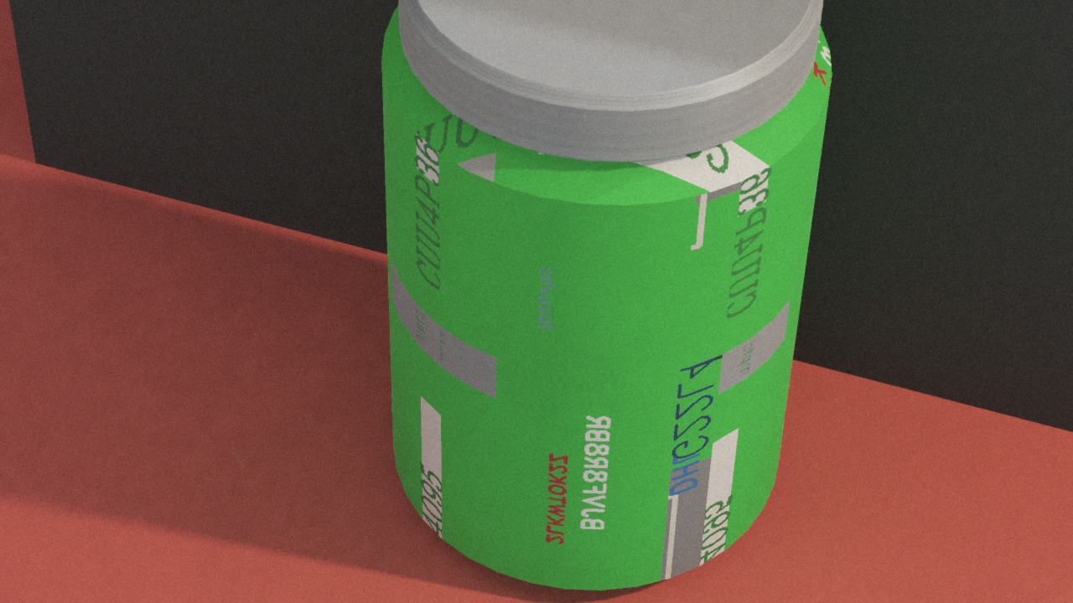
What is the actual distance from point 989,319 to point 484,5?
151 millimetres

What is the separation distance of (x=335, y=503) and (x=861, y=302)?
0.394ft

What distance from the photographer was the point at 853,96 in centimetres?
48.0

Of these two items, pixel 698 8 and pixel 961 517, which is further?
pixel 961 517

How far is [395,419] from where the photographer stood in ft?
1.608

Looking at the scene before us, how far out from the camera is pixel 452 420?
0.460 meters

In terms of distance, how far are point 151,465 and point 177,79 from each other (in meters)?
0.090

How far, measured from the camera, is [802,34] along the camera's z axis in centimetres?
41.1

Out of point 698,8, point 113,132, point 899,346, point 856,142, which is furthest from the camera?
point 113,132

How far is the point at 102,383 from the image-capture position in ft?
1.723

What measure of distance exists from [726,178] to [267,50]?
0.493 feet

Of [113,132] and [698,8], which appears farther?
[113,132]

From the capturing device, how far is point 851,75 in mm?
477

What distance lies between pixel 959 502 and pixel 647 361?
0.104 metres

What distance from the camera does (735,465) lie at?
47.0 centimetres

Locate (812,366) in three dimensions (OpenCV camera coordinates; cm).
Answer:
(6.1, 1.4, 53.4)

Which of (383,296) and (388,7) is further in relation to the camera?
(383,296)

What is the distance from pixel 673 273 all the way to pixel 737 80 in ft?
0.126

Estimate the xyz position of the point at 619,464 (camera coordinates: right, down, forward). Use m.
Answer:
(0.016, 0.031, 0.454)

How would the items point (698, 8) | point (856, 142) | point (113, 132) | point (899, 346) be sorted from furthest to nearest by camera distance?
1. point (113, 132)
2. point (899, 346)
3. point (856, 142)
4. point (698, 8)

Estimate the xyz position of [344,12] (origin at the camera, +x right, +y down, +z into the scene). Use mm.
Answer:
(-41, -61, 511)

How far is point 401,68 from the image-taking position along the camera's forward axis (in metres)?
0.428

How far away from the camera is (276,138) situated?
543mm
